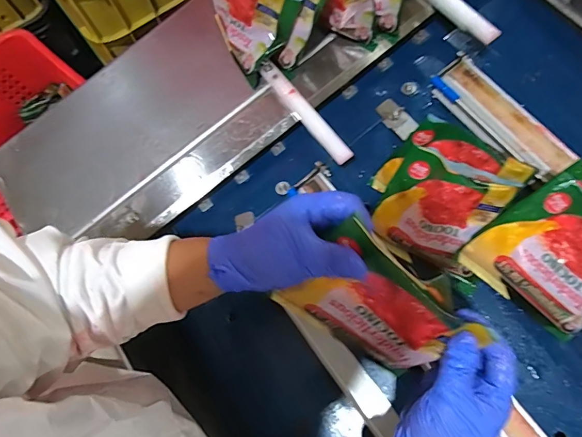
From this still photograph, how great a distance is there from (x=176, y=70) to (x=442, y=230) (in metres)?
0.430

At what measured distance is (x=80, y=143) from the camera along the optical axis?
59.8 cm

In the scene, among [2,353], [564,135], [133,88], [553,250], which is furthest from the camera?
[133,88]

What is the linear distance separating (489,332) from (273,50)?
0.419 m

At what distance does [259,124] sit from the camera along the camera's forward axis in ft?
1.785

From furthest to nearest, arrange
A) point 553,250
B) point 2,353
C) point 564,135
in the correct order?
point 564,135
point 553,250
point 2,353

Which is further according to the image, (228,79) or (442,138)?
(228,79)

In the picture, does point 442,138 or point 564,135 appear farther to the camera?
point 564,135

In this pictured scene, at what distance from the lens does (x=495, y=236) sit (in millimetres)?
416

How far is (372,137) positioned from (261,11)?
20.8cm

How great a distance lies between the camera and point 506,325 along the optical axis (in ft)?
1.467

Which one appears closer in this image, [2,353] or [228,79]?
[2,353]

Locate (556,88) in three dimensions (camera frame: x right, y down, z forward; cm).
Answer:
(33.9, -16.6, 49.6)

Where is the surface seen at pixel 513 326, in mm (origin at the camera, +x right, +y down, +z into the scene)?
(252, 122, 443)

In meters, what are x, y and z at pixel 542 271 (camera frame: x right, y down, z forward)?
(0.261, 0.055, 0.406)

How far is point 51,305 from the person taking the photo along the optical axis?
309mm

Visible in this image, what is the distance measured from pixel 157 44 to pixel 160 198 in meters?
0.240

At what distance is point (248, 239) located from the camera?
314 mm

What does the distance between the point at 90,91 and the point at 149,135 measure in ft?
0.425

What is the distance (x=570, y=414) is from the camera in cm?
41.0

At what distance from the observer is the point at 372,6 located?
1.603 feet

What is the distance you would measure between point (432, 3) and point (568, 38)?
180mm

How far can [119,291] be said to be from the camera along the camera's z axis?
1.050 ft
